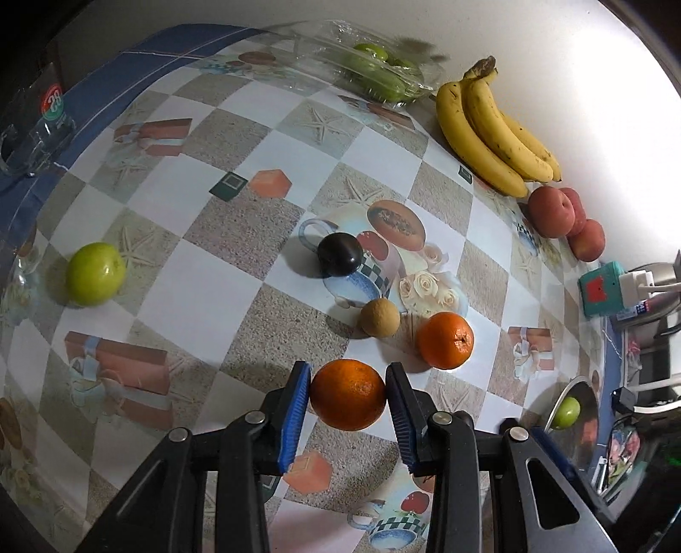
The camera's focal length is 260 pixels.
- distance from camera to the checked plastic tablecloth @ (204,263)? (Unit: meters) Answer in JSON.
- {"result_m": 0.150}
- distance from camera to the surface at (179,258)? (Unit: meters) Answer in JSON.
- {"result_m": 0.145}
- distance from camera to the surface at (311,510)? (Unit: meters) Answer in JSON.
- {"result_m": 0.129}
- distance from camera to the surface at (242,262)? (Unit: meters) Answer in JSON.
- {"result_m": 0.158}
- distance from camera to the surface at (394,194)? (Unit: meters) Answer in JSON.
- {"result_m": 0.208}
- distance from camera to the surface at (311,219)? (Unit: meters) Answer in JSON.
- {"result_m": 0.180}
